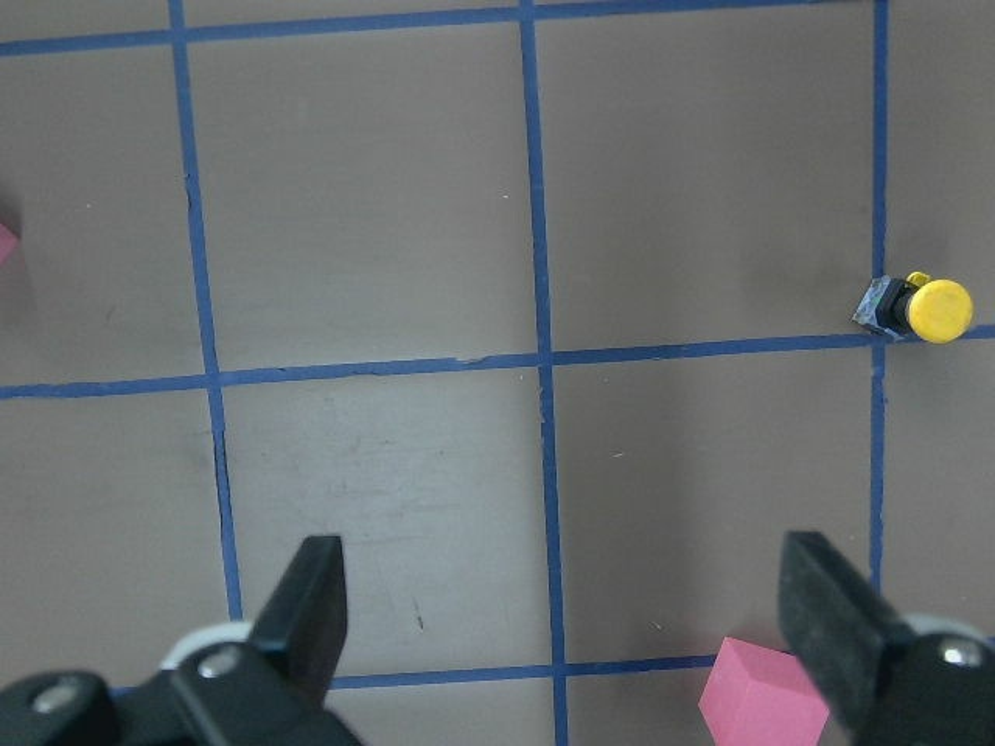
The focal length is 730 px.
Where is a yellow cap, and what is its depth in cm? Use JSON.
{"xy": [941, 306], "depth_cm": 44.1}
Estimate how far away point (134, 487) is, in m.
0.533
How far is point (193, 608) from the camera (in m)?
0.544
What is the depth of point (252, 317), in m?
0.519
